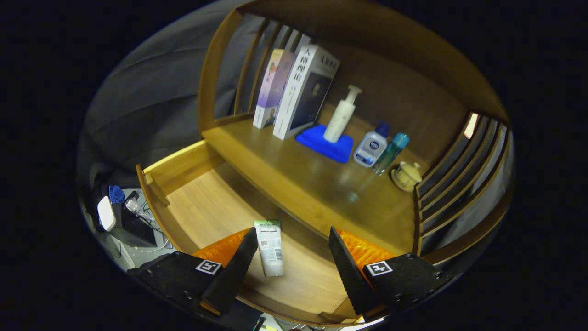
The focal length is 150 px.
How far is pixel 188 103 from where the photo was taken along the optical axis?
60.6 centimetres

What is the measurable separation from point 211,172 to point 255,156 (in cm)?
17.1

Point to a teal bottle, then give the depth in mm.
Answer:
(391,152), 316 mm

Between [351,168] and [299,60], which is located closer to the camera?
[299,60]

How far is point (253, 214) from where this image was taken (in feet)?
1.013

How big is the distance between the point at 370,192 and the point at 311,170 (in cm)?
14.0

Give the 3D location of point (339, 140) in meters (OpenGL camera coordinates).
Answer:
(0.120, 0.101, -0.411)

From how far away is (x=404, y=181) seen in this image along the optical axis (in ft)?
1.063

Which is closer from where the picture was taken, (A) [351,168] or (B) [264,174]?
(B) [264,174]

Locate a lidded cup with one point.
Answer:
(406, 175)

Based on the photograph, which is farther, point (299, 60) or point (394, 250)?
point (299, 60)

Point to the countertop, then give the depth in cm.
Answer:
(294,179), 26.6 cm

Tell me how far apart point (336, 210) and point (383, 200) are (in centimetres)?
13.4

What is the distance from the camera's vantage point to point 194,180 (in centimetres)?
32.1

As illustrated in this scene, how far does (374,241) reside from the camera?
0.199 metres

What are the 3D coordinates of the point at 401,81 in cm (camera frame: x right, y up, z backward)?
(29.0, 29.0, -26.7)

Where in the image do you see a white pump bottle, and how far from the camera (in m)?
[341,117], 0.341 m

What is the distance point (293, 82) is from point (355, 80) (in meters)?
0.222

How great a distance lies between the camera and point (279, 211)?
0.336 m

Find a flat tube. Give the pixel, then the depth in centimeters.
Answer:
(269, 248), 25.0 centimeters

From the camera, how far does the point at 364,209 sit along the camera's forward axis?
0.829 ft

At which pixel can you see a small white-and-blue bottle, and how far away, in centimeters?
[370, 147], 33.0 centimeters

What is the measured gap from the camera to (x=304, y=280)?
21.9 cm
